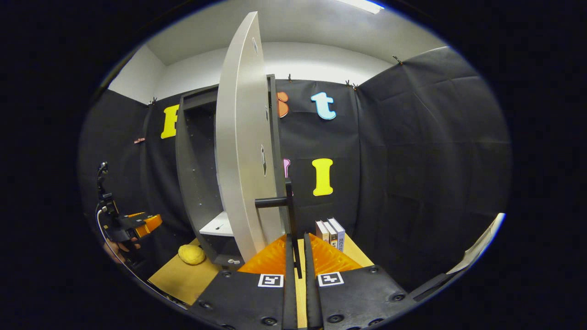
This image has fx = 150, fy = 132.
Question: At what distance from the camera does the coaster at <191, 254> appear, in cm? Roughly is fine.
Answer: 54cm

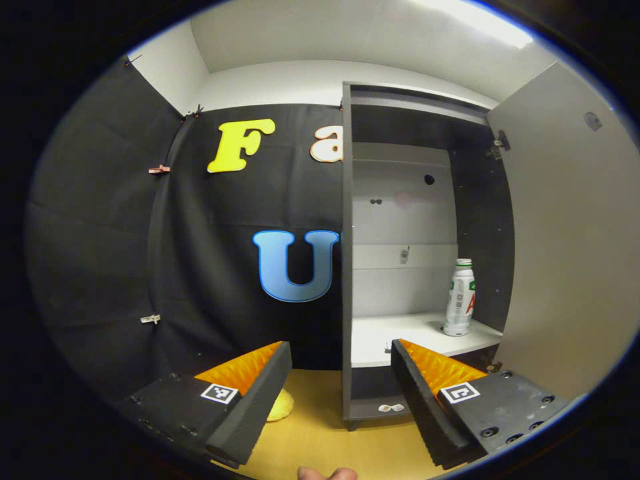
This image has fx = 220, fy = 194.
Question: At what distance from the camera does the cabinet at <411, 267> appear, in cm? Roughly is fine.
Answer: 59cm

